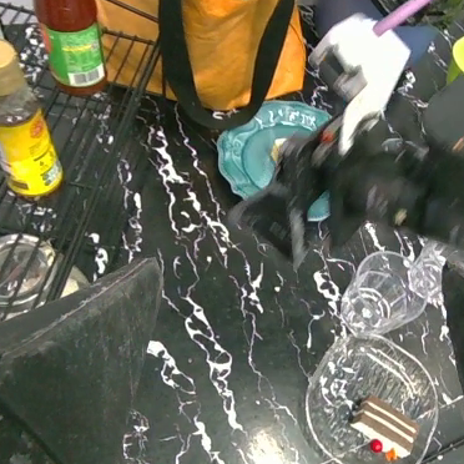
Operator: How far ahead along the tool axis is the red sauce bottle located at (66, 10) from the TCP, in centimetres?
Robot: about 31 centimetres
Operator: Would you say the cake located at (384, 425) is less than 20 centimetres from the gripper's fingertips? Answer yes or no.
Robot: no
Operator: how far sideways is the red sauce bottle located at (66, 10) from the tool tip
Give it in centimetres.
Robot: left: 21 centimetres
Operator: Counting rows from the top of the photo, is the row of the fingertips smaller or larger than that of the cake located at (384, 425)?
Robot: smaller
